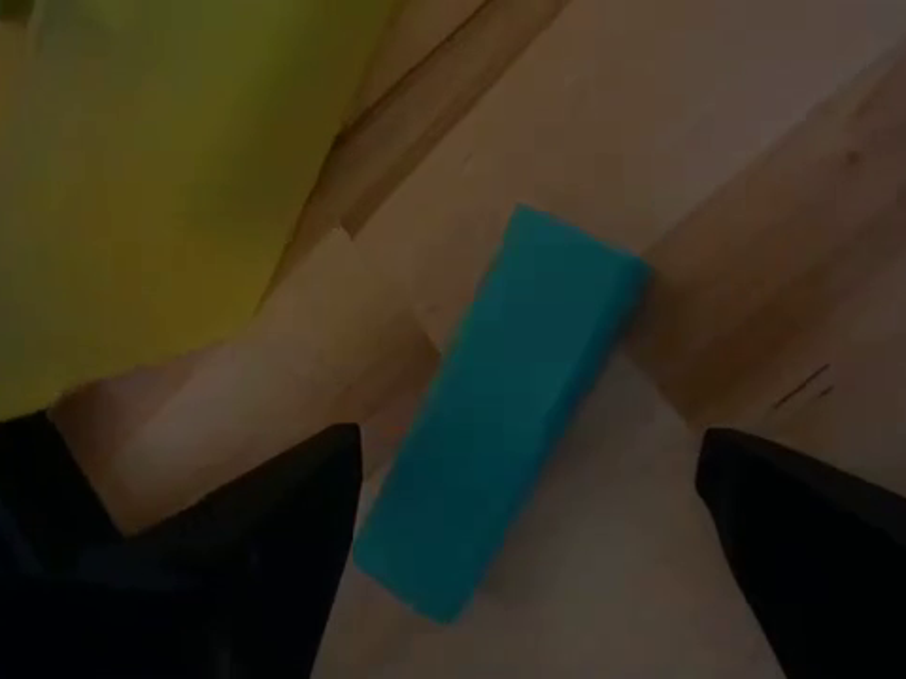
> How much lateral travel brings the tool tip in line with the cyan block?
left by 0.6 centimetres
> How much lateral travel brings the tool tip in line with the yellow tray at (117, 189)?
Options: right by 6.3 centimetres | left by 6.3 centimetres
left by 6.3 centimetres
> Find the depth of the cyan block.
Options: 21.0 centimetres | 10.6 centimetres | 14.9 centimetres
10.6 centimetres
